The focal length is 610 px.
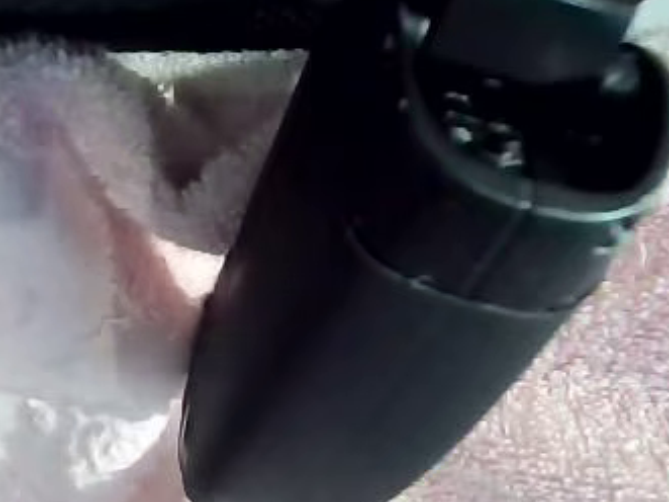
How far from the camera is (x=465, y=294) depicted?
5.7cm

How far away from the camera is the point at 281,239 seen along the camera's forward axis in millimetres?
63

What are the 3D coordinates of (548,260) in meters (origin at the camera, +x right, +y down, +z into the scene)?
(0.018, 0.001, 0.056)

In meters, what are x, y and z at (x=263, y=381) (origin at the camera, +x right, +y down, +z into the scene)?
(-0.008, 0.015, 0.068)

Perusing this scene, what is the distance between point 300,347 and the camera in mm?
64

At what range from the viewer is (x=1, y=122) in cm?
6.6

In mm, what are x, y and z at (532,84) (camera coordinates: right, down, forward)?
(17, -15, 56)

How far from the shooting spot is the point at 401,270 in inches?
2.22

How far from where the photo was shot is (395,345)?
6.1cm

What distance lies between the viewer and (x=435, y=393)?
0.066 m

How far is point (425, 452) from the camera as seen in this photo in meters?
0.075

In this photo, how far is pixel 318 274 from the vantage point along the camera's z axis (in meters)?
0.060
